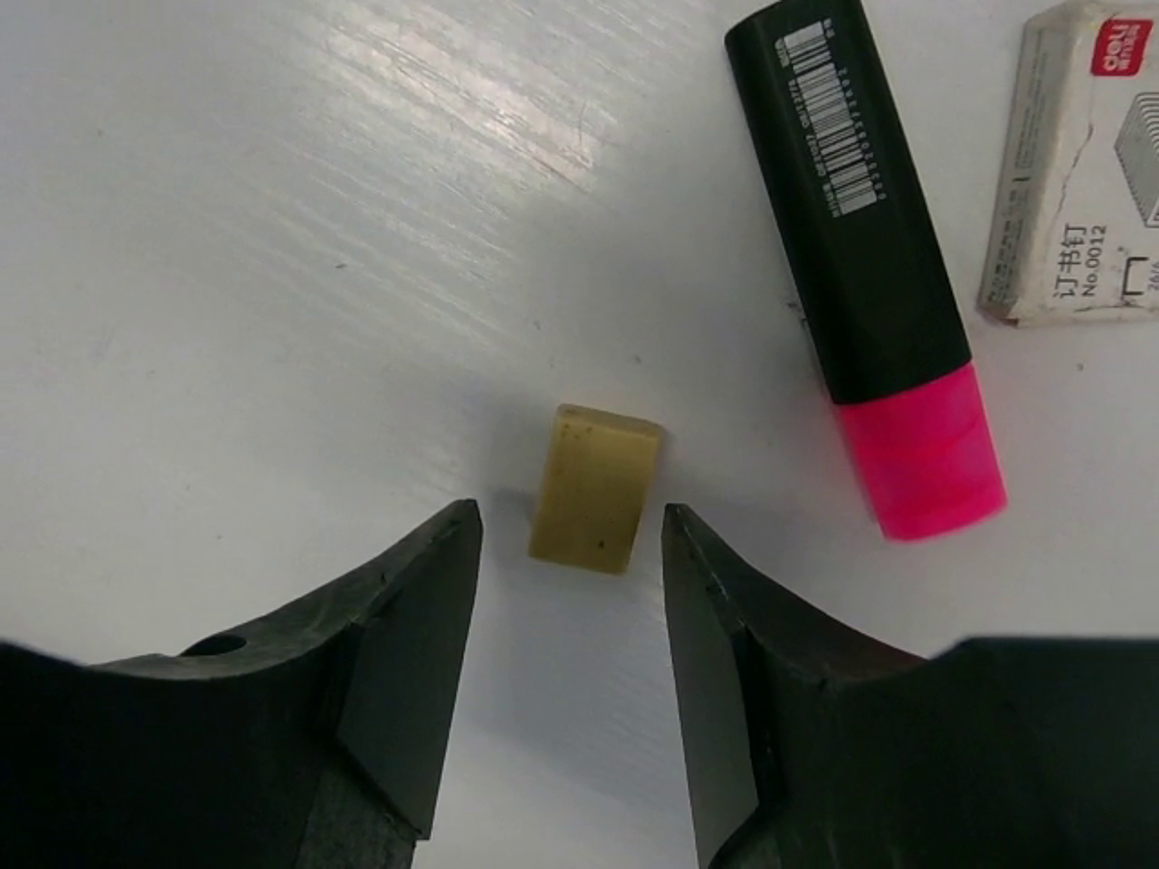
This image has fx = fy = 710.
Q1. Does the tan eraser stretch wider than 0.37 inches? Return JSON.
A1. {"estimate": true}

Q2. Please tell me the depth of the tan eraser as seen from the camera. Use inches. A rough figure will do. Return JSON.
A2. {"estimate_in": 6}

